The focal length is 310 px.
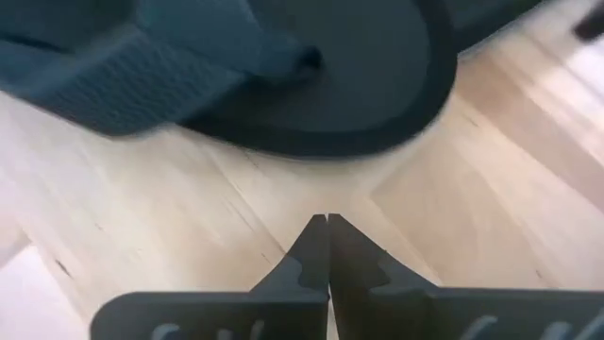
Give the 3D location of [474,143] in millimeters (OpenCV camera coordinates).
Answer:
(84, -14, 146)

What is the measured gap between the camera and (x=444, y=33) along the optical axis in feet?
0.476

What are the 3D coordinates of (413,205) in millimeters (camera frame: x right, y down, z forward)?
(53, 16, 143)

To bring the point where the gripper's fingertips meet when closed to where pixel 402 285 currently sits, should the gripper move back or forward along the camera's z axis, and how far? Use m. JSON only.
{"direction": "back", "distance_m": 0.050}

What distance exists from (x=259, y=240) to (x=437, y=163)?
0.303 feet

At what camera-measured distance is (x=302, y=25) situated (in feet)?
0.503

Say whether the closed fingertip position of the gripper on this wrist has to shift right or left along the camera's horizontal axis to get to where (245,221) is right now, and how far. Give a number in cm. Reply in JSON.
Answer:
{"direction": "left", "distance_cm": 3.6}

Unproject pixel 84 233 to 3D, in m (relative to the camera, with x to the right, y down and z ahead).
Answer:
(-0.105, 0.030, 0.148)

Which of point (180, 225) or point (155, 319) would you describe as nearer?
point (155, 319)

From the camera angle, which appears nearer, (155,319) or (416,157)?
(155,319)

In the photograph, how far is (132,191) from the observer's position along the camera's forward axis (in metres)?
0.150

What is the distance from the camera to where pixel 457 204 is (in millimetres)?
142

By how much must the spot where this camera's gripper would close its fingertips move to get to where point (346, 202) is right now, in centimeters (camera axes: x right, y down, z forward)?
(1.2, -0.4, 3.6)

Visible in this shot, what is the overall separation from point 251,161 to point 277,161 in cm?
1.3

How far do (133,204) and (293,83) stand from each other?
9.8 cm

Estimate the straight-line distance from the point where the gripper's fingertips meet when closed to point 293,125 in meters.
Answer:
0.053

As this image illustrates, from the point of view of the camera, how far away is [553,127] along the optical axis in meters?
0.146

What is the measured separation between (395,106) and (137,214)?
0.134 meters

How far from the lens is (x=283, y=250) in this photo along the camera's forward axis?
0.143 meters

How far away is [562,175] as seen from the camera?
0.142m

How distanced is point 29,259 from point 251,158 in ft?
0.387

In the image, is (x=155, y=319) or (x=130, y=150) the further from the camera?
(x=130, y=150)

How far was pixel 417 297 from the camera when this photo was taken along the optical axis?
0.042m

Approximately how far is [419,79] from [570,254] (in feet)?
0.342

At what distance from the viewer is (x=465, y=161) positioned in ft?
0.477
